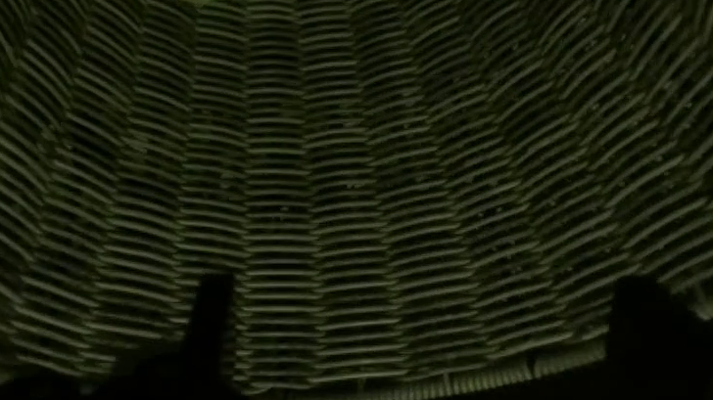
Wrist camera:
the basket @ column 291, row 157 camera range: 33.6 cm
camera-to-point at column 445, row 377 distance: 29.0 cm
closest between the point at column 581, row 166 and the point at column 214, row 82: the point at column 581, row 166
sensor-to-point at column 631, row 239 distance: 26.7 cm
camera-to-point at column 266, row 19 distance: 36.4 cm
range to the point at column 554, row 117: 30.2 cm
